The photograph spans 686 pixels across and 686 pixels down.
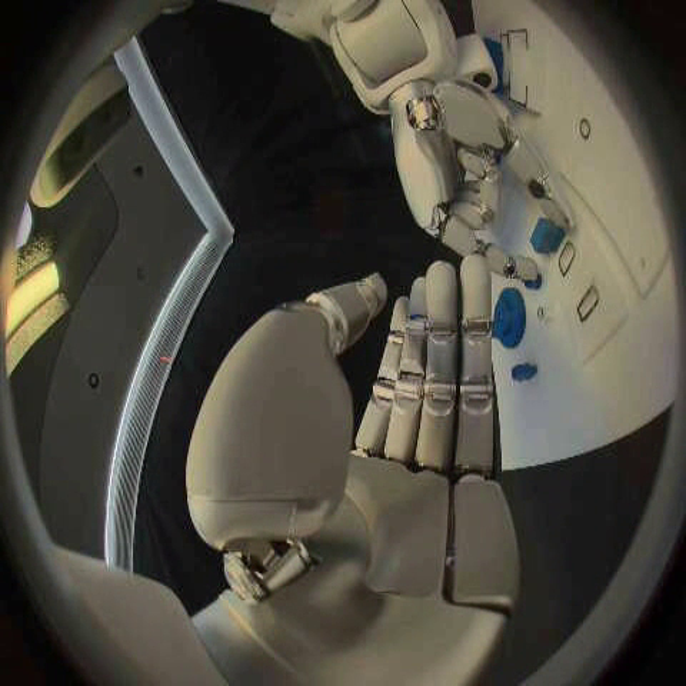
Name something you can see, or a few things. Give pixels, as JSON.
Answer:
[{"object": "blue block", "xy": [546, 235]}]

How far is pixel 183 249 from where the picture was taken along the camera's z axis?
985 mm

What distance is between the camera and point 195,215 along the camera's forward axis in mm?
1043

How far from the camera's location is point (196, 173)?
960 millimetres
